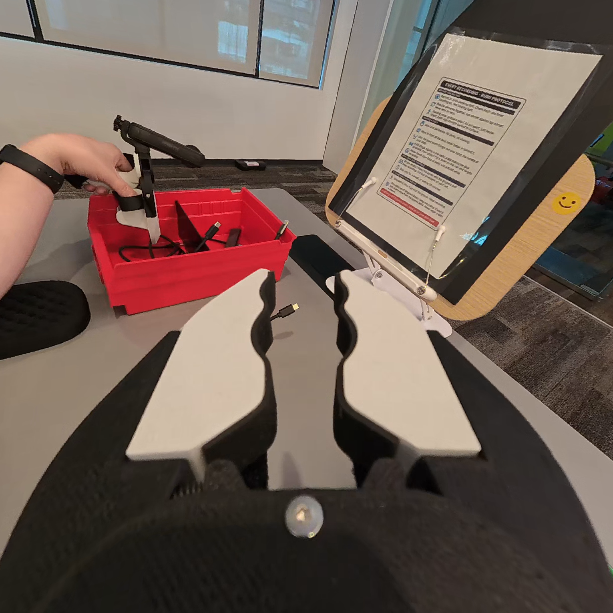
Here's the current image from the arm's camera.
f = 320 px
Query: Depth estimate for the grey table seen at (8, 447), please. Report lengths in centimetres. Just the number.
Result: 33.2
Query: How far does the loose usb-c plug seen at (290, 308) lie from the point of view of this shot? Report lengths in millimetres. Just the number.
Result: 491
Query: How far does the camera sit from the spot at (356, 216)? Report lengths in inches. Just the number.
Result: 21.1
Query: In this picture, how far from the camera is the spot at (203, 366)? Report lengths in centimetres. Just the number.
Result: 8.4
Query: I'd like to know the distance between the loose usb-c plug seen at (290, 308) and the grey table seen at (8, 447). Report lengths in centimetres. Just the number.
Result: 34.5
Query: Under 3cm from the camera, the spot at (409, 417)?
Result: no
